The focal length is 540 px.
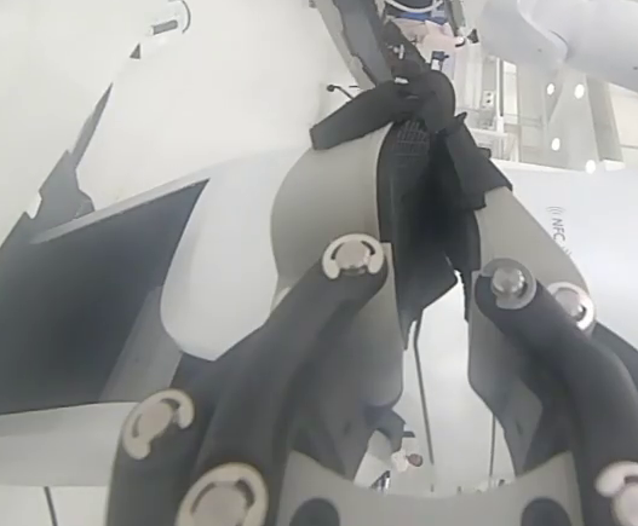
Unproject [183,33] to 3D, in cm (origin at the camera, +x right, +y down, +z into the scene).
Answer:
(-44.8, -79.5, 185.8)

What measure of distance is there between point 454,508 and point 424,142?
0.08 m

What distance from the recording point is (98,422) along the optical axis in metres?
0.41

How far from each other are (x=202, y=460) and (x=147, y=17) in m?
0.29

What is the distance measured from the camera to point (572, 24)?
475mm

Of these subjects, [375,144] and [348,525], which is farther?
[375,144]

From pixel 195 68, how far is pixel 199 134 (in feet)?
0.80

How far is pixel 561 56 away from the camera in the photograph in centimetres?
49.5

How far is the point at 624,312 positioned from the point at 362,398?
0.863 ft

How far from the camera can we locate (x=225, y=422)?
7.8 cm

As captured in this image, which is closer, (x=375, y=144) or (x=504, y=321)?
(x=504, y=321)

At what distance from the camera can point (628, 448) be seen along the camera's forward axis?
0.06 meters

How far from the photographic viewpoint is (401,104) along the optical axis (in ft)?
0.43

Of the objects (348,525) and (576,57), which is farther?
(576,57)

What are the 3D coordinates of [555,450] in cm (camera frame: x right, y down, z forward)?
(3.2, 2.4, 7.4)

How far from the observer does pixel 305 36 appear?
10.028ft

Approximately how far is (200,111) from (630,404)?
2.12 meters

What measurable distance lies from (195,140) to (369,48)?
1997mm

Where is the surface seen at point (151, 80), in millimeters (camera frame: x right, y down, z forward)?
(-495, -581, 1735)

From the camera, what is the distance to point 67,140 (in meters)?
0.28

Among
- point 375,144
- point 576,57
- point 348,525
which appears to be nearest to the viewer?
point 348,525

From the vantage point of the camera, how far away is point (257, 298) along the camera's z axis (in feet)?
1.08

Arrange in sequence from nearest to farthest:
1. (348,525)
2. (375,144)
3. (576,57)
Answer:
(348,525)
(375,144)
(576,57)
